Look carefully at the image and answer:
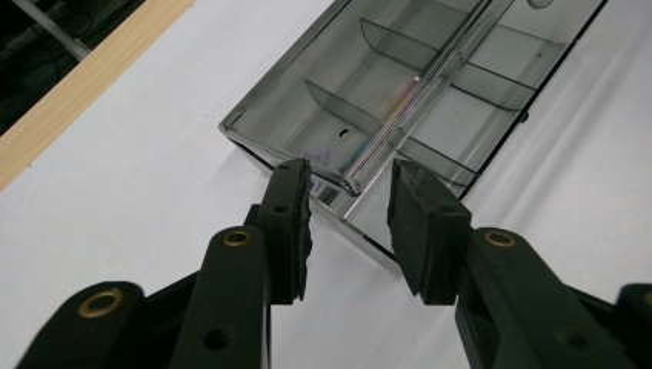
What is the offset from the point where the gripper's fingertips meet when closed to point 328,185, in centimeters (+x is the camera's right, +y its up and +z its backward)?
(-0.9, 0.2, -9.2)

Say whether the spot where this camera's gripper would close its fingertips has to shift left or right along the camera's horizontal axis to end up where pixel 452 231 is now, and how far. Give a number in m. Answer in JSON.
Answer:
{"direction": "right", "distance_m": 0.020}

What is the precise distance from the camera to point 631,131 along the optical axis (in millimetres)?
183

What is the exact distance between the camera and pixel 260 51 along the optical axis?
27.2 cm

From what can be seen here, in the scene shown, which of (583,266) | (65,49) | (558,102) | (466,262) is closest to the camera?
(466,262)

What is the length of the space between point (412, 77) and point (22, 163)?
36.3 centimetres

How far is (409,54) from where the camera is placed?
22.2cm

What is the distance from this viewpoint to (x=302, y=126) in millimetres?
231

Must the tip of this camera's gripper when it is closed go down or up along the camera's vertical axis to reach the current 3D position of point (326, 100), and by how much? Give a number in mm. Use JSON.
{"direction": "up", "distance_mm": 57}

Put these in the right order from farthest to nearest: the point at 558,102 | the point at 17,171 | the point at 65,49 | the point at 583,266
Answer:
the point at 65,49
the point at 17,171
the point at 558,102
the point at 583,266

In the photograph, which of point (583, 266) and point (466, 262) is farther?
point (583, 266)

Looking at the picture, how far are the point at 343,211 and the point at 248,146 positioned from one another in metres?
0.07

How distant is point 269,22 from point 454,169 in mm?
199

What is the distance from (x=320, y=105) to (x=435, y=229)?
169 millimetres

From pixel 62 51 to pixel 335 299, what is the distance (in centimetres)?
185.7

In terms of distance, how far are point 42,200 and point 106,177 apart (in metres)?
0.06

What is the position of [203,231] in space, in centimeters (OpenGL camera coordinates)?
(-8.0, -3.1, -21.8)

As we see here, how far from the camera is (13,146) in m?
0.33

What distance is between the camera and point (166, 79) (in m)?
0.28

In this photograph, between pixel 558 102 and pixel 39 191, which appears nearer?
pixel 558 102

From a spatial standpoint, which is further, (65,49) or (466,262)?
(65,49)

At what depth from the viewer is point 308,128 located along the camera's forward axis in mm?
230

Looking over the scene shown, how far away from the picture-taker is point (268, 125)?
21.7cm

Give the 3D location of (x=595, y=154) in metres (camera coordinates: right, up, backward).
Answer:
(0.148, 0.017, -0.182)

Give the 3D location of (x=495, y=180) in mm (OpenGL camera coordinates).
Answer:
(96, 2, -188)

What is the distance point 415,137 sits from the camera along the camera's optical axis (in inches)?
8.21

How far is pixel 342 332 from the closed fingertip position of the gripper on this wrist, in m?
0.10
